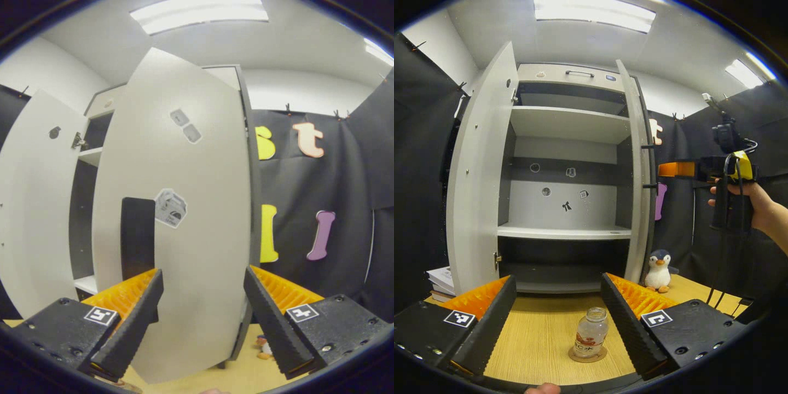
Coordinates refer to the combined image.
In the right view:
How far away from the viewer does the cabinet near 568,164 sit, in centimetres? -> 75.3 centimetres
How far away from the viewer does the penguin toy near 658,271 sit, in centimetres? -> 65.1 centimetres
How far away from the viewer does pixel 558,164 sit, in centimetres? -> 74.1 centimetres
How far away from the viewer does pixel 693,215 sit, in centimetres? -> 108.1 centimetres
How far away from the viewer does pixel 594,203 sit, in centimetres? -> 78.9 centimetres
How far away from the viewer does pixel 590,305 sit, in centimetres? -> 52.6 centimetres
